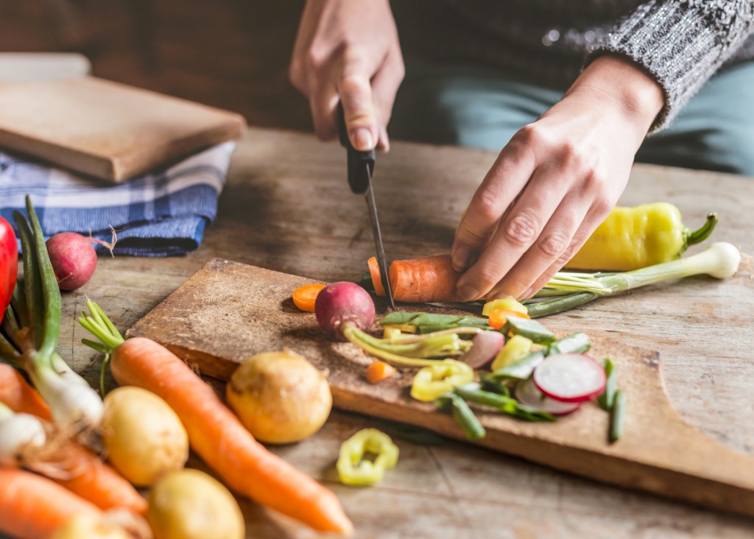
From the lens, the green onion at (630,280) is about 68.8 cm away.
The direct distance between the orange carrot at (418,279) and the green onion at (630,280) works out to 15.0 cm.
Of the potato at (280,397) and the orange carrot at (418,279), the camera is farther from the orange carrot.
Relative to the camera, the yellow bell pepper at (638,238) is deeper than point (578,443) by 17.2 cm.
